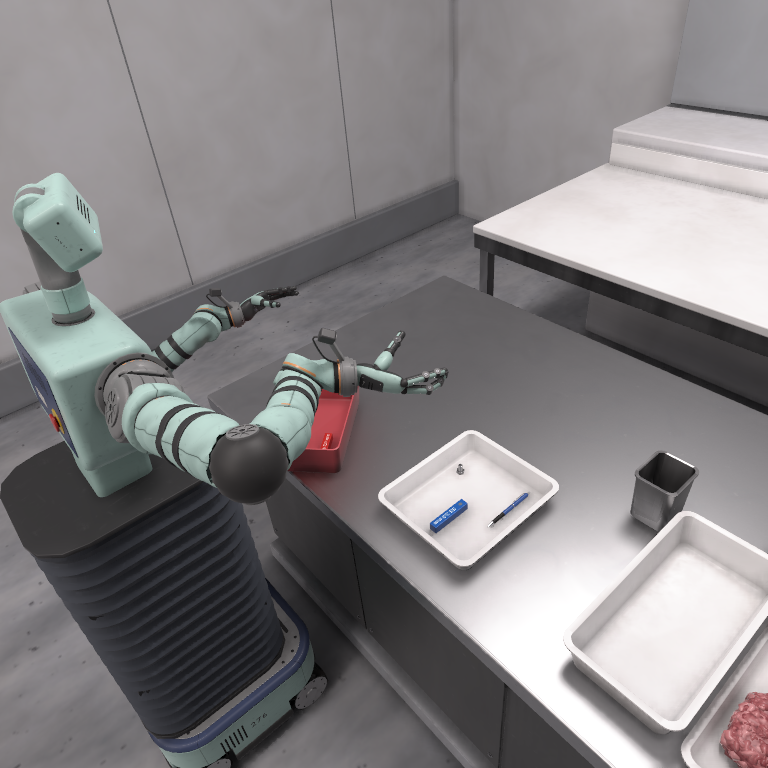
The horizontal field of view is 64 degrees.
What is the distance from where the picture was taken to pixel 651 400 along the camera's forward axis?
1.62 meters

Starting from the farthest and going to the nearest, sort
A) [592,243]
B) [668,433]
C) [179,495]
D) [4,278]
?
[4,278], [592,243], [668,433], [179,495]

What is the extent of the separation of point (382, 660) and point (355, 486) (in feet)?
2.15

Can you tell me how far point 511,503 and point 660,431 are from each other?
453mm

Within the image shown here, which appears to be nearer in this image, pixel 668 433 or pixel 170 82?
pixel 668 433

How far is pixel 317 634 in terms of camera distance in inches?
76.93

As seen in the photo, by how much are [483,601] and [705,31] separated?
2582 millimetres

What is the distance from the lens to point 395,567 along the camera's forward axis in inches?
50.28

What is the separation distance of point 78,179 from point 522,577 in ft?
8.65

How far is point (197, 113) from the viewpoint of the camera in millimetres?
3025

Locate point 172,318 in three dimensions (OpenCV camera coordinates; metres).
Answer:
(-1.146, -0.355, 3.348)

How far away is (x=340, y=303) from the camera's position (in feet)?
11.84

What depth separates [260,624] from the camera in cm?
153.1

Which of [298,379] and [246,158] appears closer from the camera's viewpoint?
[298,379]

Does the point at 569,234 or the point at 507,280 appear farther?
the point at 507,280

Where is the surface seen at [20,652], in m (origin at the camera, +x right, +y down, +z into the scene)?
(-1.168, 0.863, 1.986)

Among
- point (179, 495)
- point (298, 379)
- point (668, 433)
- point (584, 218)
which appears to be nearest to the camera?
point (298, 379)

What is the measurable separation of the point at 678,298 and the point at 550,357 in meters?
0.39

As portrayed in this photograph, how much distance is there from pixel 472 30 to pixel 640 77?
45.09 inches

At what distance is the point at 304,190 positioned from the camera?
361.3 centimetres

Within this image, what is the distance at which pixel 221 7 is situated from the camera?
289.2cm

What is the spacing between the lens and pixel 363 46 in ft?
11.38

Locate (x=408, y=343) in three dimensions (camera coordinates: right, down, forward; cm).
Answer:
(7.6, -12.6, 192.9)
